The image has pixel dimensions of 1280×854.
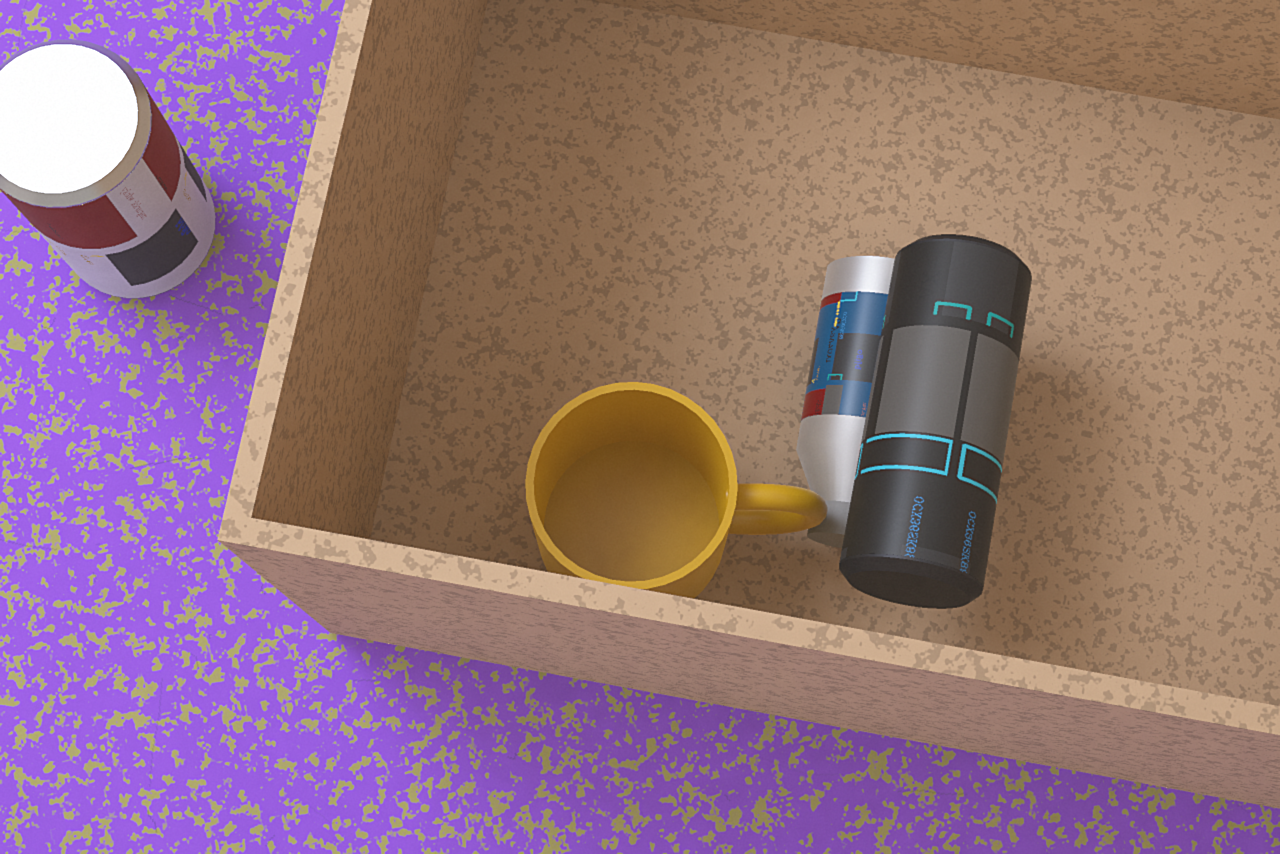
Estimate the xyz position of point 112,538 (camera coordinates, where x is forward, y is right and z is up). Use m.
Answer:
(0.800, -0.217, -0.046)

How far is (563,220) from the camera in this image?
829 mm

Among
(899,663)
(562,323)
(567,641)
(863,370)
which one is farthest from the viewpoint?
(562,323)

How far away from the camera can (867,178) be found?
83.4cm

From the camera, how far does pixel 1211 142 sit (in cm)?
83.8

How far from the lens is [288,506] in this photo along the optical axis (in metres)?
0.629

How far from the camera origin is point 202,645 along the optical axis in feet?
2.594

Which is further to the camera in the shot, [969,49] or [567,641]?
[969,49]

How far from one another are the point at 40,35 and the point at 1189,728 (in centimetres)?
56.8

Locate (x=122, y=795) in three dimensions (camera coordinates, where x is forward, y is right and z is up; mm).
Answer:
(777, -207, -147)

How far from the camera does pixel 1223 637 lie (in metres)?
0.790

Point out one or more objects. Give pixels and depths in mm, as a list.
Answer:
- can (100, 169): 708 mm

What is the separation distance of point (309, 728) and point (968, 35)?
0.396 meters

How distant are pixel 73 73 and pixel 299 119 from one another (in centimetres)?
14.0

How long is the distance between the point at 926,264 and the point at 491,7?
0.245 meters

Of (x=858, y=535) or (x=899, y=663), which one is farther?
(x=858, y=535)

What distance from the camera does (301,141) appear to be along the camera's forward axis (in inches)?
33.09

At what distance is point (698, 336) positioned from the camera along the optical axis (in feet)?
2.683
